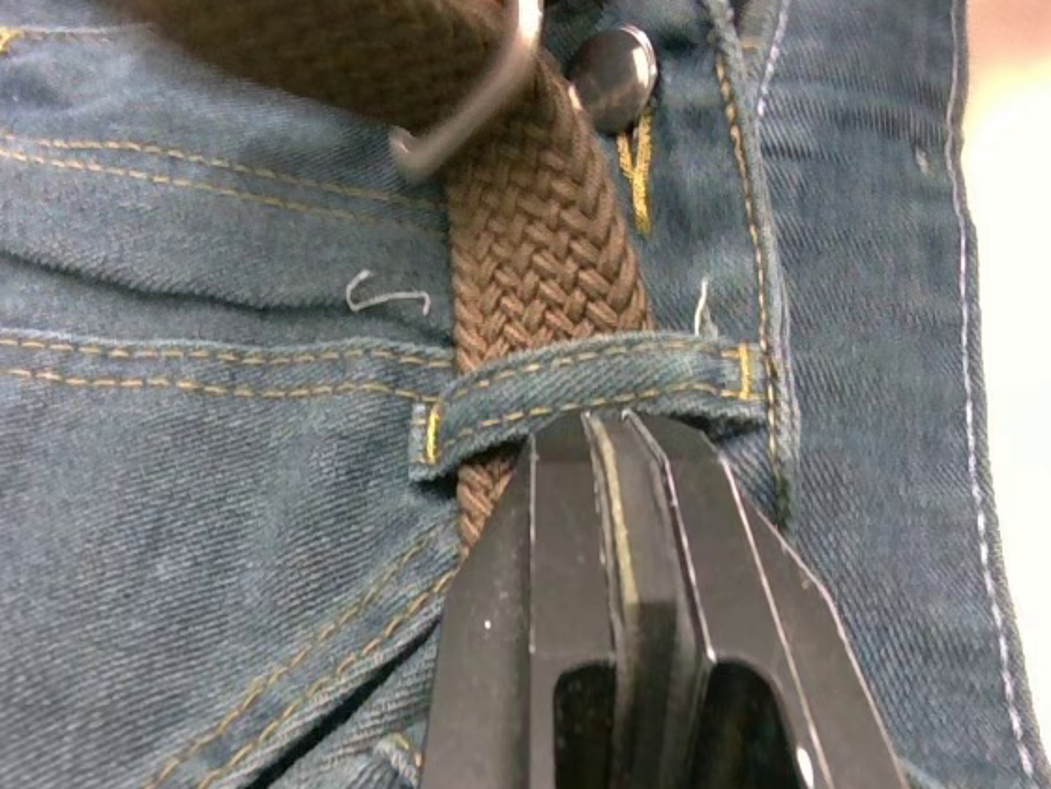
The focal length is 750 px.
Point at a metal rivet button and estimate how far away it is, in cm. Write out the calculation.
Position in the image: (615, 70)
Opposite edges: (595, 36), (640, 114)
Apparent size = √((640 - 595)² + (114 - 36)²) = 90 px
True size ≈ 1.5 cm
Depth = focal length × true size / apparent size = 750 × 1.5 / 90 = 12.5 cm
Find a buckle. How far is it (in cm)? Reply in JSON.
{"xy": [478, 100], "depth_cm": 9.9}
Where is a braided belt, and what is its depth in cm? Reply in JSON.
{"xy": [531, 229], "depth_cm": 10.0}
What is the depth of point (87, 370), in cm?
10.3
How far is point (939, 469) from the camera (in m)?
0.101
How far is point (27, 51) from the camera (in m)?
0.143
